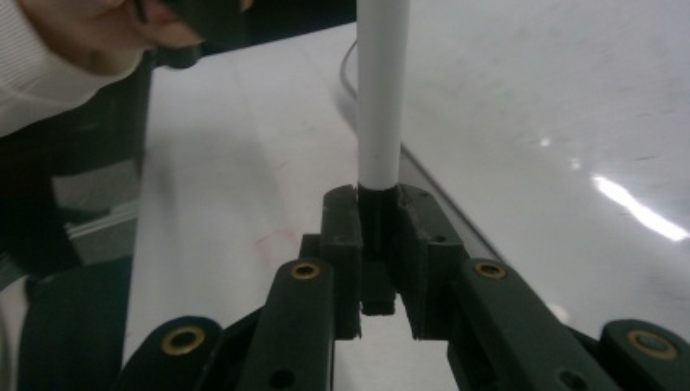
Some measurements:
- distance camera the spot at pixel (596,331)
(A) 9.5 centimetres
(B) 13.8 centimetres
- (B) 13.8 centimetres
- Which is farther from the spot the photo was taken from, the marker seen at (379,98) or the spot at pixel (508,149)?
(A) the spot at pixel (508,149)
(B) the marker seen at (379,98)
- (A) the spot at pixel (508,149)
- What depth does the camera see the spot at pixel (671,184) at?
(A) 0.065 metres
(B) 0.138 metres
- (B) 0.138 metres
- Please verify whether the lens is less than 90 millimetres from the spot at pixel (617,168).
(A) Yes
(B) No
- (B) No
